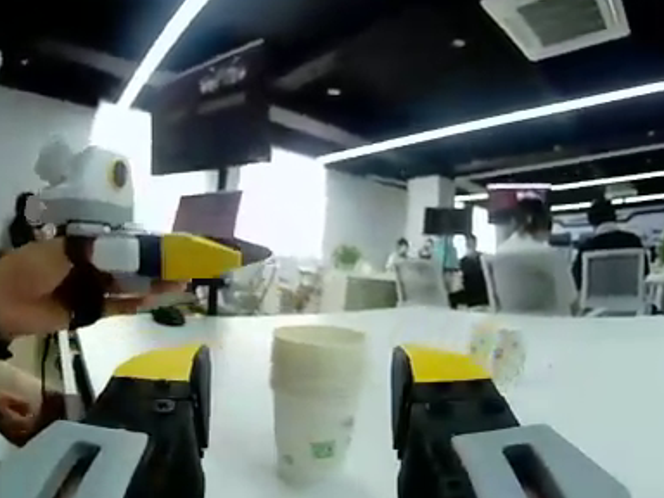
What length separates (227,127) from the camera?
40.26 inches

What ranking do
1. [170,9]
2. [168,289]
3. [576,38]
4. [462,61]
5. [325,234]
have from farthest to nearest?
1. [325,234]
2. [462,61]
3. [170,9]
4. [576,38]
5. [168,289]

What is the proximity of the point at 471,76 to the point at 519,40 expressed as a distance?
1096mm

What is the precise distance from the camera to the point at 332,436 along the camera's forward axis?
240 mm

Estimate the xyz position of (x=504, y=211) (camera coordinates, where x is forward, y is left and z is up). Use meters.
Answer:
(2.947, -1.506, 0.270)

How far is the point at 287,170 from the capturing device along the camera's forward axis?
588.4cm

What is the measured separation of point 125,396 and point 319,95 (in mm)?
4393

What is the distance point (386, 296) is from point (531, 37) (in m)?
3.323

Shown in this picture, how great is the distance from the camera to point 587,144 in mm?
4316

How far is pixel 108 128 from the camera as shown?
13.727 ft

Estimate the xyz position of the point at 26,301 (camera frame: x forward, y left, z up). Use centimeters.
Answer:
(21.6, 23.8, -5.6)

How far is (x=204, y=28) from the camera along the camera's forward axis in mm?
2763

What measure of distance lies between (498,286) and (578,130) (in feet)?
12.909

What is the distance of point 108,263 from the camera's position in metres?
0.208

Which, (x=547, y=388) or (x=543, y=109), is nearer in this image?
(x=547, y=388)

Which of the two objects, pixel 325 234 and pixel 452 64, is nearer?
pixel 452 64

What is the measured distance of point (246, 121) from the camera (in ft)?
3.224

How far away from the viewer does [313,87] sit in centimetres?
384.9

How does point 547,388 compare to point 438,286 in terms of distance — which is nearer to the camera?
point 547,388

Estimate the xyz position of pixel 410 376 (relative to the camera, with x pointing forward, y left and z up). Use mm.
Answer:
(103, -23, -38)

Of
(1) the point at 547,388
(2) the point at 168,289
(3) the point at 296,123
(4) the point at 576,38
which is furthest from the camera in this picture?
(3) the point at 296,123

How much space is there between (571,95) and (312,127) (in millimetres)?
3442

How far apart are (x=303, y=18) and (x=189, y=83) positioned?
2070mm
